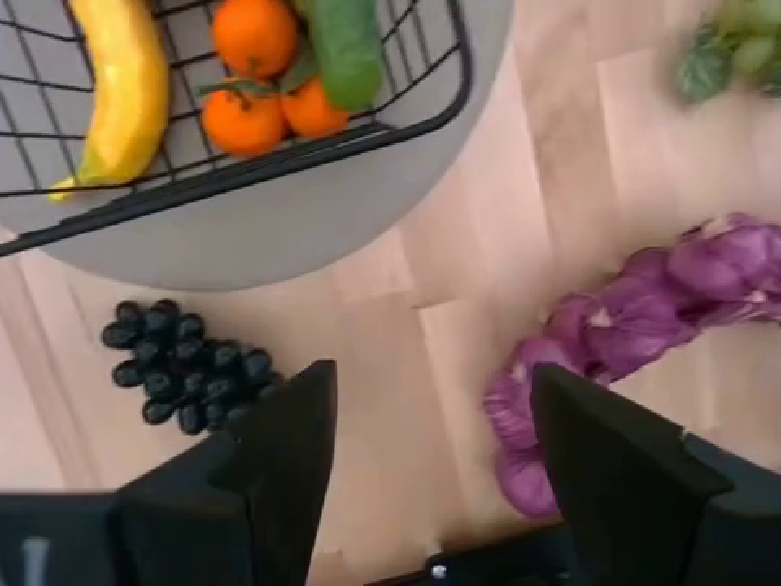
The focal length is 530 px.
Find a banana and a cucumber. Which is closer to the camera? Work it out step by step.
Banana: at (122, 41), depth ≈ 27.1 cm
Cucumber: at (332, 25), depth ≈ 24.6 cm
Comparison: 24.6 < 27.1
Closer to the camera: cucumber
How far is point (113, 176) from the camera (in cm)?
29.6
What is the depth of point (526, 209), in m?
0.339
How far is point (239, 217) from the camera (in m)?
0.329
